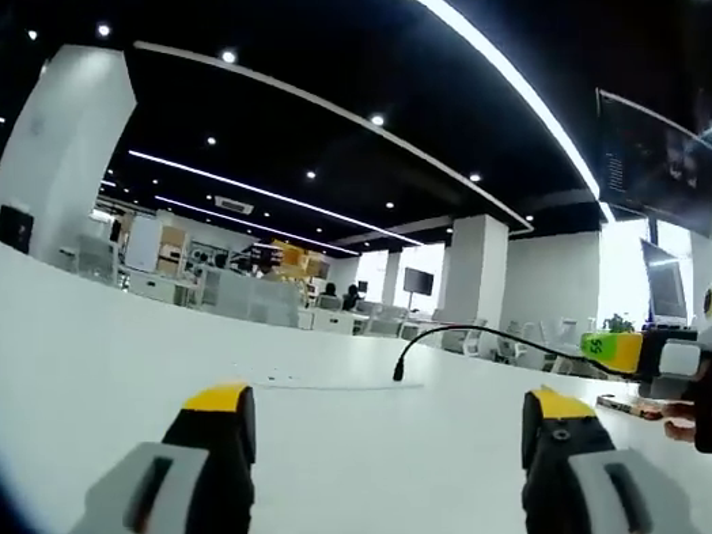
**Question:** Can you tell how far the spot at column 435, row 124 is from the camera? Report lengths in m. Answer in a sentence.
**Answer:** Looking through the camera, the spot at column 435, row 124 is about 2.842 metres away.

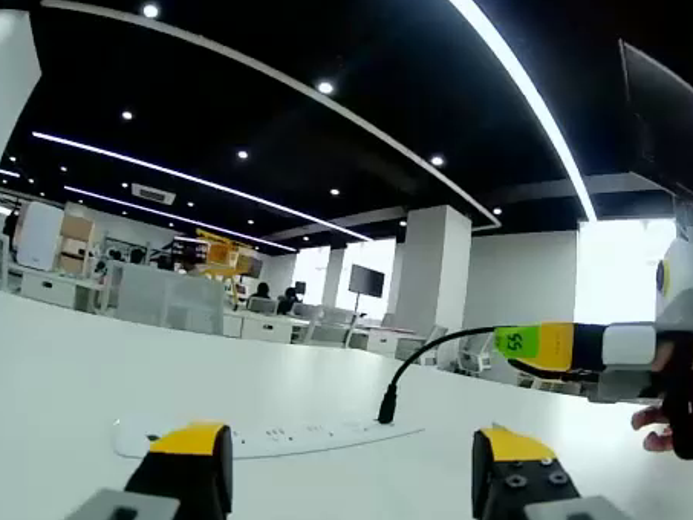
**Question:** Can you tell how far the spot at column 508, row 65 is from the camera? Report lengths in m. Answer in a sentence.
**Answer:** Looking through the camera, the spot at column 508, row 65 is about 1.620 metres away.

